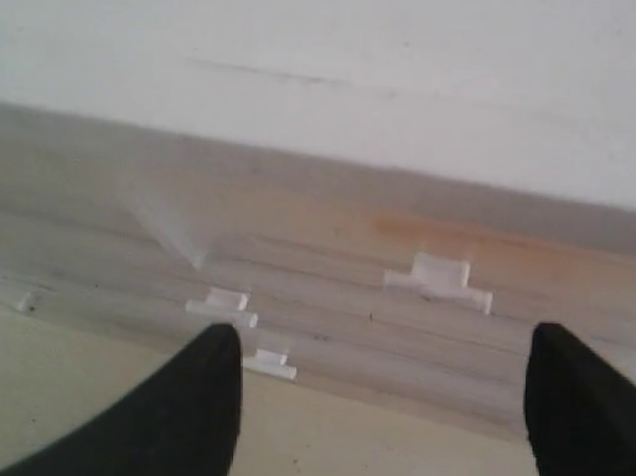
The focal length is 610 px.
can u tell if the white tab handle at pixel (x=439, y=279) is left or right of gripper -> right
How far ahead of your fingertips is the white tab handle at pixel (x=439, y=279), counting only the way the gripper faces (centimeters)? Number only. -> 4.1
